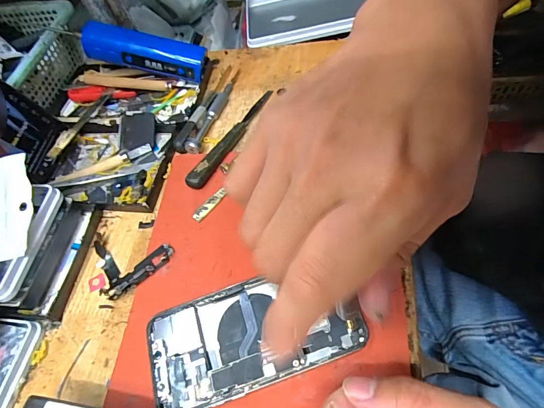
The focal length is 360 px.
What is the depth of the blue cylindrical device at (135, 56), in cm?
40.5
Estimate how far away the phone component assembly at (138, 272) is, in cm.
30.1
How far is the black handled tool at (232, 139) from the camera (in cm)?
36.0
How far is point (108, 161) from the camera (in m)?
0.357
